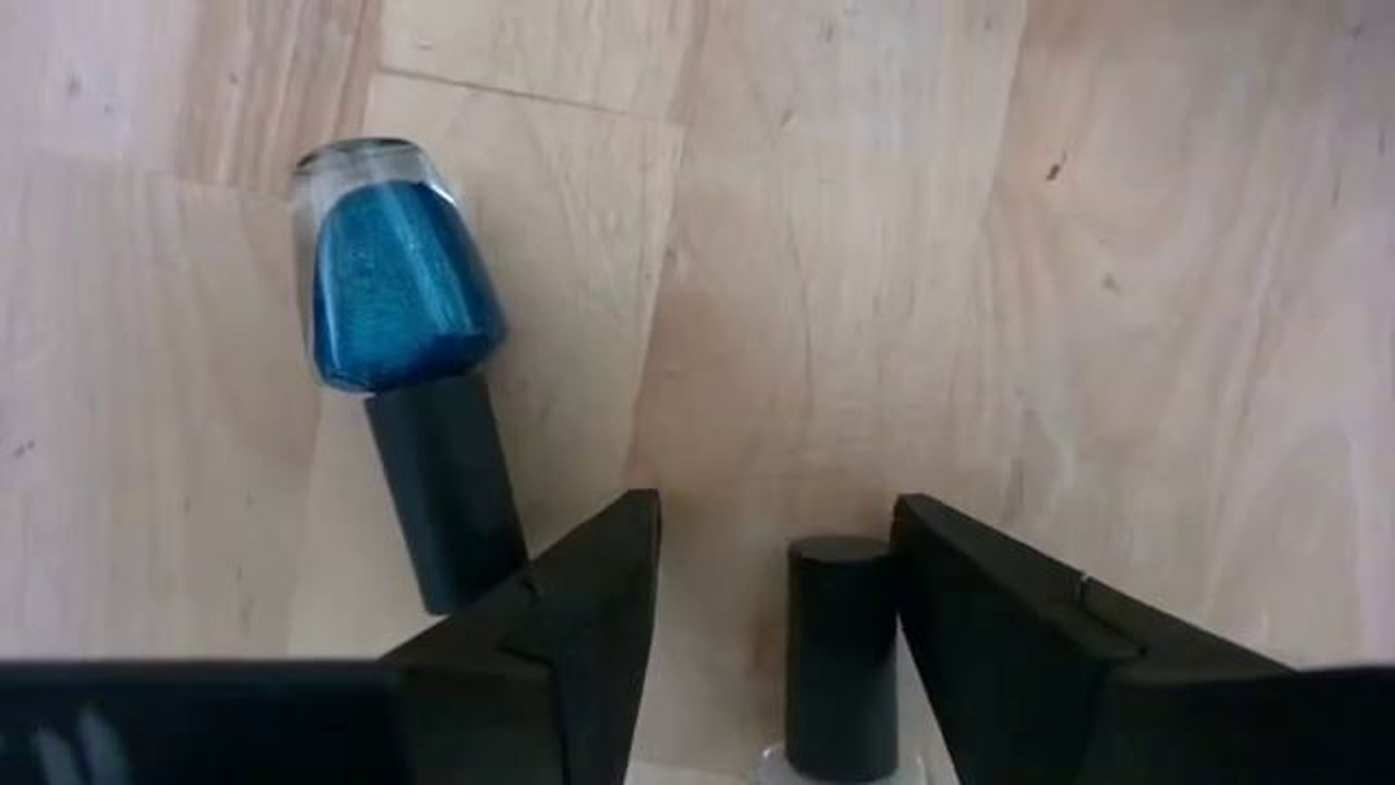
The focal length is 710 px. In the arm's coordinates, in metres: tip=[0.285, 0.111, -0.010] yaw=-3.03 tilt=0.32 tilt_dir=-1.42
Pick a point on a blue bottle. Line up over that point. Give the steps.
Blue bottle: pixel (402, 373)
Going straight down, the gripper lands at: (765, 518)
Offset right in the picture ≈ -0.045 m
Offset up in the picture ≈ 0.022 m
Picture right, in the arm's axes = (cos(yaw), sin(yaw)) = (cos(-3.03), sin(-3.03)) = (-0.994, -0.111)
Picture up, in the arm's axes = (-sin(yaw), cos(yaw)) = (0.111, -0.994)
Move = offset right × picture right + offset up × picture up = -0.045 × (-0.994, -0.111) + 0.022 × (0.111, -0.994) = (0.047, -0.017) m
New position = tip + move = (0.285, 0.111) + (0.047, -0.017) = (0.332, 0.094) m
Length of the move = √(0.047² + (-0.017)²) = 0.050 m
Lined up to begin with (within 0.02 m)? 0.050 ≥ 0.02, so no
